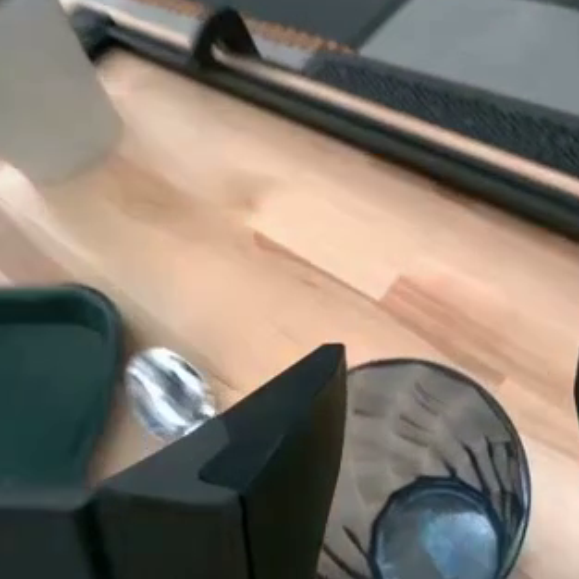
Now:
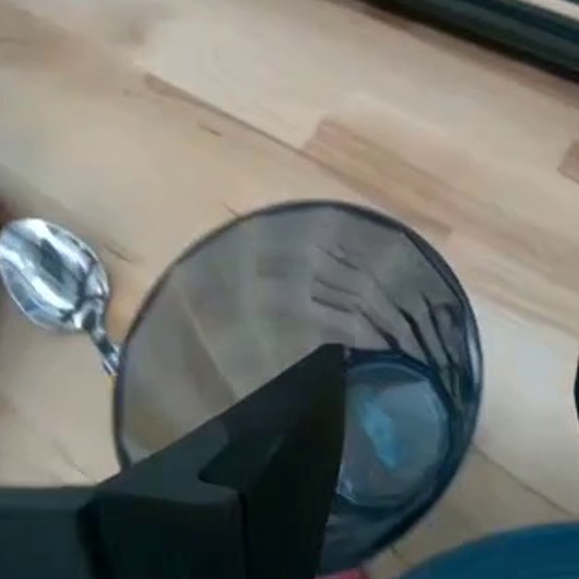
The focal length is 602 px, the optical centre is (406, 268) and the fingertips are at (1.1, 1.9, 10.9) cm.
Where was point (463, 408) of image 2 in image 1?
[511, 531]
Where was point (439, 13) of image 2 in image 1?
[496, 196]
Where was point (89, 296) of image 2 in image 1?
[200, 416]
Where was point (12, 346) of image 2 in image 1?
[133, 452]
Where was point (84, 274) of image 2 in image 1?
[199, 400]
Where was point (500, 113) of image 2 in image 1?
[546, 280]
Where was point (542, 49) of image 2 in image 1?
out of view
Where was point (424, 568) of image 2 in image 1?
out of view
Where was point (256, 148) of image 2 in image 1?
[342, 299]
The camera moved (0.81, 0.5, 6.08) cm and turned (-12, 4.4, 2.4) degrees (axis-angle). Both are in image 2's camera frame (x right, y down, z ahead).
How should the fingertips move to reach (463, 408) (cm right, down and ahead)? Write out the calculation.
In image 1: (511, 531)
Lens distortion: small, but the point shifts too little to triangulate reliably
Depth: about 15.6 cm
Right of the camera = (x - centre x) * depth / focal length = (463 - 406) * 15.6 / 602 = 1.5 cm
Down from the camera = (y - centre y) * depth / focal length = (408 - 268) * 15.6 / 602 = 3.6 cm
From the fingertips = (right, down, depth) - fingertips = (1.5, 3.6, 15.6) - (1.1, 1.9, 10.9) = (0.4, 1.7, 4.7) cm
Would closing now pinch that exact spot? no
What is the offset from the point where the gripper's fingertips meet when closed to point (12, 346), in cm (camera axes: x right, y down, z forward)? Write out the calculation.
In image 1: (133, 452)
Lens distortion: small
Corrected for the turn = (133, 452) rotated by (12, -4.4, -2.4) degrees = (94, 337)
Disparity in x = 94 - 12 = 82 px
Pixels from centre = 94 - 406 = -312 px
Depth = (focal length * move right - pixels from centre * move ahead) / disparity = (602 * 0.81 - (-312) * 6.08) / 82 = (487.62 - (-1896.96)) / 82 = 2384.58 / 82 = 29.1 cm
Right of the camera: about -19.3 cm
Down from the camera: about 3.8 cm
From the fingertips = (right, down, depth) - fingertips = (-19.3, 3.8, 29.1) - (1.1, 1.9, 10.9) = (-20.4, 1.9, 18.2) cm
Would closing now pinch that exact spot? no
